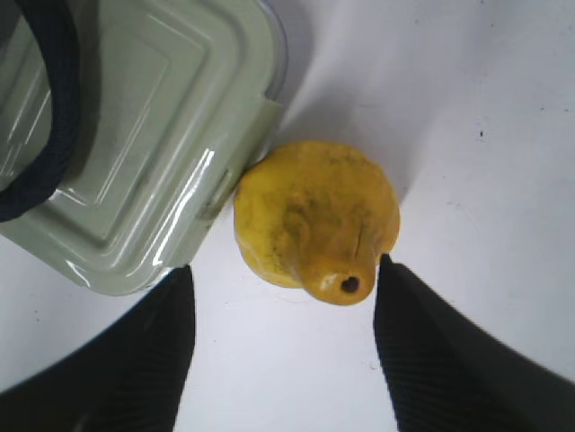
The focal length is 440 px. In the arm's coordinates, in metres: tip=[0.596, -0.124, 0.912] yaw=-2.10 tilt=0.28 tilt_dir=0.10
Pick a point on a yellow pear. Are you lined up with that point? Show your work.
Yellow pear: at (316, 207)
Where the gripper would land: (299, 254)
Error right in the image ≈ 0.004 m
Error up in the image ≈ 0.013 m
Image right, in the arm's axes = (cos(yaw), sin(yaw)) = (cos(-2.10), sin(-2.10)) = (-0.505, -0.863)
Image up, in the arm's axes = (-sin(yaw), cos(yaw)) = (0.863, -0.505)
Move = error right × image right + error up × image up = 0.004 × (-0.505, -0.863) + 0.013 × (0.863, -0.505) = (0.009, -0.010) m
New position = tip + move = (0.596, -0.124) + (0.009, -0.010) = (0.605, -0.134) m
Length of the move = √(0.009² + (-0.010)²) = 0.013 m
Lined up (within 0.02 m)? 0.013 < 0.02, so yes
